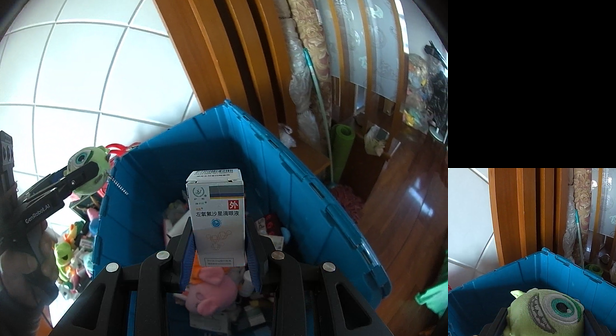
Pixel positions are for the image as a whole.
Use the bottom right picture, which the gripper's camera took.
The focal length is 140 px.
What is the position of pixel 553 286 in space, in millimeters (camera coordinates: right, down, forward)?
(79, 125, 507)

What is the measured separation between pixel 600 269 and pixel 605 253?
326mm

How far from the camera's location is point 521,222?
0.704 meters

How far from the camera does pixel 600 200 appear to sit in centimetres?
110.1

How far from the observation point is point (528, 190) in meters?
0.640

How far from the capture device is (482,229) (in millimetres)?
709

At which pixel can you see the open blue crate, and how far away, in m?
(604, 285), 0.335 m

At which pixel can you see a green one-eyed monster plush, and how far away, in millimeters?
(546, 322), 86 millimeters

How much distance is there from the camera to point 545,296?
0.105 metres

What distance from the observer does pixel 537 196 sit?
74.3cm

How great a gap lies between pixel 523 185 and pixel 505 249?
0.331 m

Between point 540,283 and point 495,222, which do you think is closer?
point 540,283

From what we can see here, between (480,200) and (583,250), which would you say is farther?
(583,250)

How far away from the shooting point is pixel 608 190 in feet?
3.485

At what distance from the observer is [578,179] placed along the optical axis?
3.010ft

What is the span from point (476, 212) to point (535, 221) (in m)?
0.308

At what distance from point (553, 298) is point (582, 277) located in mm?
318

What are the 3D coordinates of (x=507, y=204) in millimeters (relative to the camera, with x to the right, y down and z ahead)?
(-117, -226, 637)

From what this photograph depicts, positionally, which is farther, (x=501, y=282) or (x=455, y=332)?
(x=501, y=282)

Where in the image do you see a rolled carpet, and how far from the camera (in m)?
(581,195), 0.968 m
